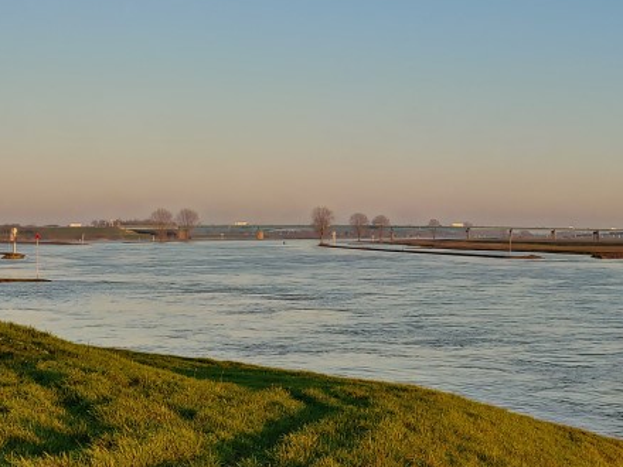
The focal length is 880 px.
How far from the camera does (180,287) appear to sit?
7153cm

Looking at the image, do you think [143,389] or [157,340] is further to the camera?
[157,340]

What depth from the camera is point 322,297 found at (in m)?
60.9

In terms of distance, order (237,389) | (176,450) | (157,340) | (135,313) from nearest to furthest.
1. (176,450)
2. (237,389)
3. (157,340)
4. (135,313)

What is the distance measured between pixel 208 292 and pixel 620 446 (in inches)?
2097

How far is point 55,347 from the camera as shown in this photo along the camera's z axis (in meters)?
21.2

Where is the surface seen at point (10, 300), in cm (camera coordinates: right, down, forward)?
(-1797, 401, 5739)

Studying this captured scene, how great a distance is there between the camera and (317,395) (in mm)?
16354

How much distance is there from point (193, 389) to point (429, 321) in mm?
29984

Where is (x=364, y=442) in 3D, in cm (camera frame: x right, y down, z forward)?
(72, 272, 1167)

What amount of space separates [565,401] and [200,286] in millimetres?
53091

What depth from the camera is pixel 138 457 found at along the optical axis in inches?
425

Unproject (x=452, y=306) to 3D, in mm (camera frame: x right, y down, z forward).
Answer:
(8849, 4581, 54642)

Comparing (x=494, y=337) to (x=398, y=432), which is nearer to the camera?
(x=398, y=432)

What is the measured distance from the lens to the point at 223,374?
22504 mm

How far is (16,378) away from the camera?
51.7 ft

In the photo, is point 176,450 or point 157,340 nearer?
point 176,450

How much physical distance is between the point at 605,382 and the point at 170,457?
18316 mm

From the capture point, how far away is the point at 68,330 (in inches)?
1586

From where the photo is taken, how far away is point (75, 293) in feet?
213

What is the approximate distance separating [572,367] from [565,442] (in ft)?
49.5

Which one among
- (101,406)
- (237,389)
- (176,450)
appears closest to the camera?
(176,450)

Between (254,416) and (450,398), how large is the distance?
5.11 m
